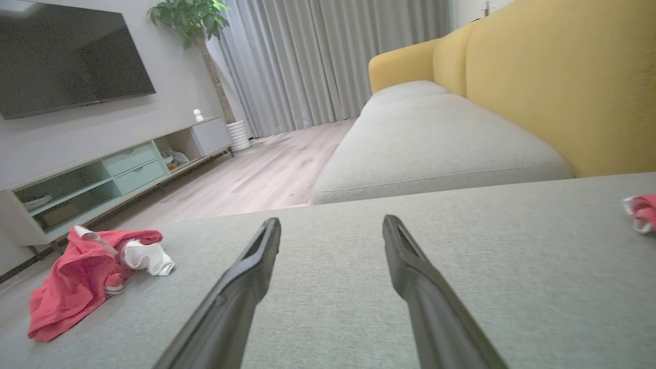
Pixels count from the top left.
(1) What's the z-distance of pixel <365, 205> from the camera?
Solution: 395 millimetres
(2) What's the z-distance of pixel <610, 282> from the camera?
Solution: 180 millimetres
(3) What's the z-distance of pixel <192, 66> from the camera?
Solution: 2989 millimetres
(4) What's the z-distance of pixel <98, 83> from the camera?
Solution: 1952 millimetres
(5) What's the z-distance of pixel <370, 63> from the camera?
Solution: 2545 millimetres
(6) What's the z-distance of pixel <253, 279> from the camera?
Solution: 78 millimetres
